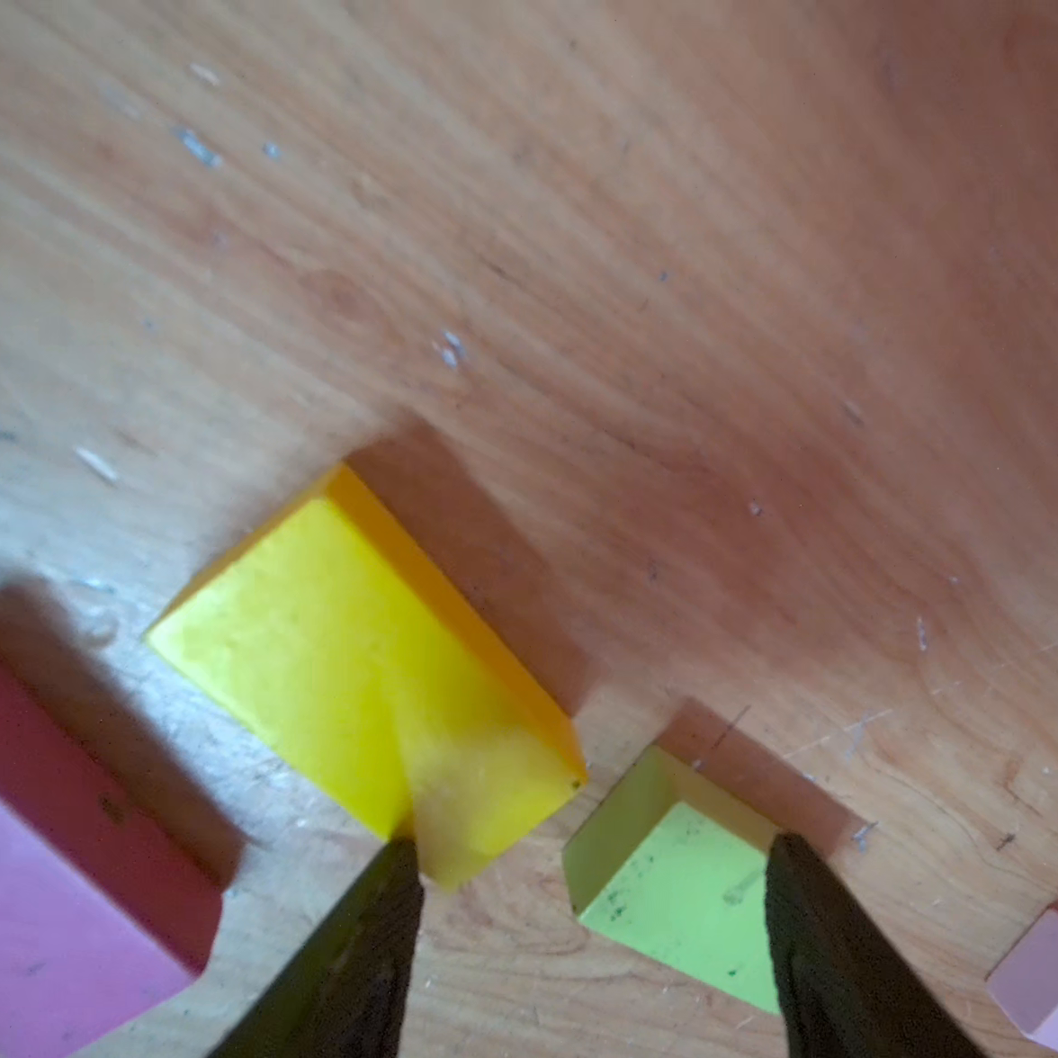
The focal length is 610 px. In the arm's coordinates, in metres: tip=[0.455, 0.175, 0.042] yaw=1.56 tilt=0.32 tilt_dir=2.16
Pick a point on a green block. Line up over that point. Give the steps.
Green block: at (665, 856)
Going straight down, the gripper lands at: (568, 769)
Offset right in the picture ≈ 0.015 m
Offset up in the picture ≈ -0.011 m
Picture right, in the arm's axes = (cos(yaw), sin(yaw)) = (cos(1.56), sin(1.56)) = (0.011, 1.000)
Picture up, in the arm's axes = (-sin(yaw), cos(yaw)) = (-1.000, 0.011)
Move = offset right * picture right + offset up * picture up = 0.015 * (0.011, 1.000) + (-0.011) * (-1.000, 0.011) = (0.011, 0.015) m
New position = tip + move = (0.455, 0.175) + (0.011, 0.015) = (0.466, 0.190) m
Distance to move = sqrt(0.011^2 + 0.015^2) = 0.019 m
Lined up already (within 0.02 m)? 0.019 < 0.02, so yes
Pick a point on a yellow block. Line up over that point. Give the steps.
Yellow block: at (323, 632)
Going straight down, the gripper lands at: (568, 769)
Offset right in the picture ≈ -0.037 m
Offset up in the picture ≈ 0.040 m
Picture right, in the arm's axes = (cos(yaw), sin(yaw)) = (cos(1.56), sin(1.56)) = (0.011, 1.000)
Picture up, in the arm's axes = (-sin(yaw), cos(yaw)) = (-1.000, 0.011)
Move = offset right * picture right + offset up * picture up = -0.037 * (0.011, 1.000) + 0.040 * (-1.000, 0.011) = (-0.040, -0.037) m
New position = tip + move = (0.455, 0.175) + (-0.040, -0.037) = (0.415, 0.138) m
Distance to move = sqrt((-0.040)^2 + (-0.037)^2) = 0.054 m
Lined up already (within 0.02 m)? 0.054 >= 0.02, so no
